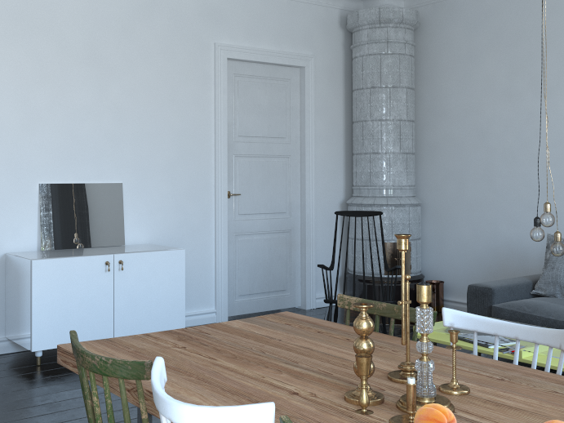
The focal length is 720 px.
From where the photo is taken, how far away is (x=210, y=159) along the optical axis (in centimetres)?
630

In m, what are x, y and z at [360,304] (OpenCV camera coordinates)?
(0.20, 0.24, 1.91)

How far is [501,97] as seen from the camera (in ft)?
21.4

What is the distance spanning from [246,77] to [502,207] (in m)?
2.59

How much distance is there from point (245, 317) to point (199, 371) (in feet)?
14.9

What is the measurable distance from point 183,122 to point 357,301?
3661 millimetres

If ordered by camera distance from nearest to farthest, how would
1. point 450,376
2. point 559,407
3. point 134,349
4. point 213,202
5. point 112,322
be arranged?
point 559,407 → point 450,376 → point 134,349 → point 112,322 → point 213,202

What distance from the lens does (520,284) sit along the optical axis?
555cm

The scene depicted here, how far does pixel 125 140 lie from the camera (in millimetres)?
5763

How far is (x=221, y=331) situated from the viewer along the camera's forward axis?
2.70 metres

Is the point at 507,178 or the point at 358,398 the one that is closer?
the point at 358,398

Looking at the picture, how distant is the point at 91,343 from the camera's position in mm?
2463

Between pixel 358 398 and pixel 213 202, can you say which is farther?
pixel 213 202

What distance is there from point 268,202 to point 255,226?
0.90ft

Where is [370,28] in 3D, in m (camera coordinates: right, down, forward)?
(0.85, -1.75, 6.87)

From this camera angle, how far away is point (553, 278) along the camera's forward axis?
5427 millimetres

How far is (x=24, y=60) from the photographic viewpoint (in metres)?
5.21

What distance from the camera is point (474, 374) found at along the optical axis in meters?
2.14

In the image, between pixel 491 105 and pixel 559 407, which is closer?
pixel 559 407

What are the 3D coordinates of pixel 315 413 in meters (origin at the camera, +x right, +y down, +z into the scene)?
(0.08, 0.49, 1.78)

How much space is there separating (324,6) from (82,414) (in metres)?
4.71

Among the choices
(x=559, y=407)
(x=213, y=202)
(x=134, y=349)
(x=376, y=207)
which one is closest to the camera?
(x=559, y=407)

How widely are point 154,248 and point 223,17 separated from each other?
387 cm
